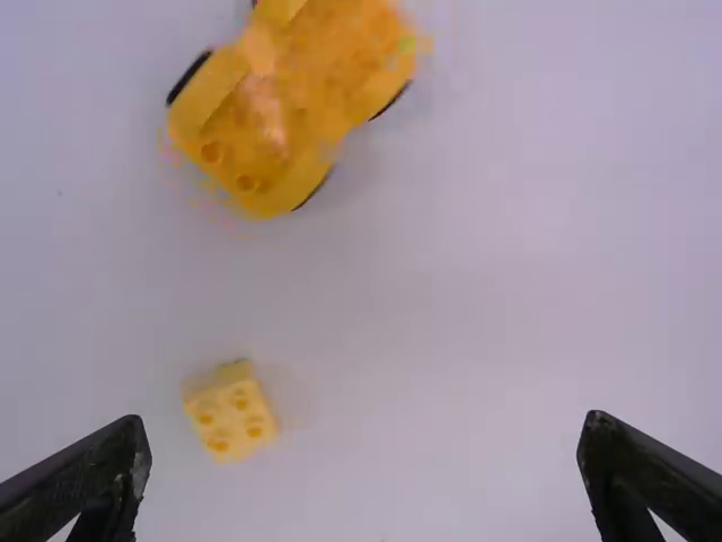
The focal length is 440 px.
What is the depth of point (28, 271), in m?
0.174
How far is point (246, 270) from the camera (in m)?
0.200
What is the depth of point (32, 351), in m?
0.184
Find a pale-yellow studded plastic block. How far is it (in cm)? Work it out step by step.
Location: (230, 414)
Edges: (210, 371), (252, 454)
Size in the image = sqrt((252 - 210)^2 + (454 - 371)^2) = 93 px
Actual size: about 4.4 cm
Distance from the camera = focal length * actual size / size in the image = 440 * 4.4 / 93 = 20.8 cm
